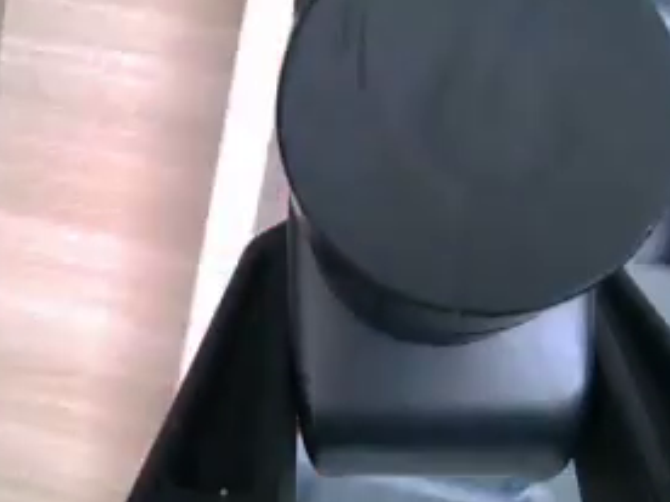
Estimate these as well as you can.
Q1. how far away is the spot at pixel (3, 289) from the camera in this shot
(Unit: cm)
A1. approx. 62.1 centimeters

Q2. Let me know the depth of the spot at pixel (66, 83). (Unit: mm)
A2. approx. 600 millimeters

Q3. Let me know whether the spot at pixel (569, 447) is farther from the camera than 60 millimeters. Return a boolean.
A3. true

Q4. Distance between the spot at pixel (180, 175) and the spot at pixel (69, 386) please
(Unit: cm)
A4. approx. 18.9 centimeters

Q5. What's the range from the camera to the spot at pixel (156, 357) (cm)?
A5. approx. 60.6 centimeters

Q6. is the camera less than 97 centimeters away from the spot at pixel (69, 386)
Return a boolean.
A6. true

